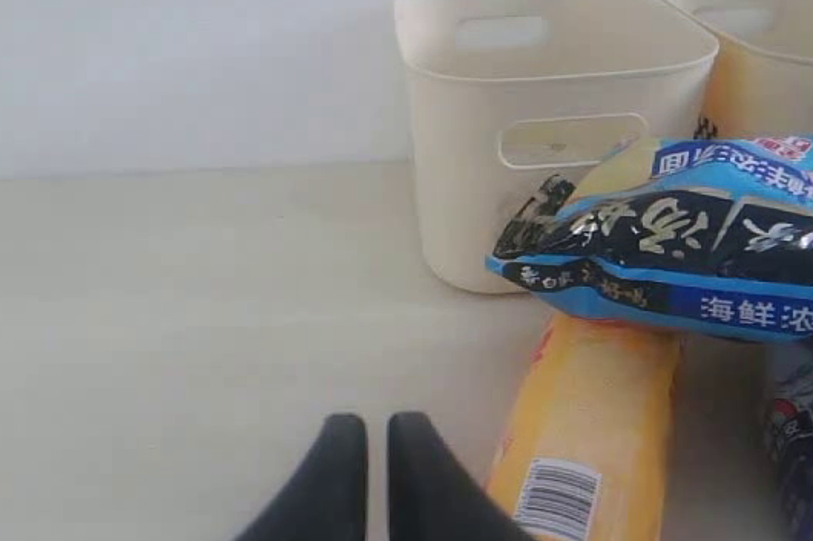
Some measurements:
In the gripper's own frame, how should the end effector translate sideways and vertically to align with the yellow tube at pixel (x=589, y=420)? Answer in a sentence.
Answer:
The gripper should go 7.6 centimetres to the right and 7.1 centimetres down.
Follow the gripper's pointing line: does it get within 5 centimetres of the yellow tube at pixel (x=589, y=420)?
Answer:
no
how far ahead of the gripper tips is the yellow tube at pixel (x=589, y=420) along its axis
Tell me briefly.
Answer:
Close to 14.5 centimetres.
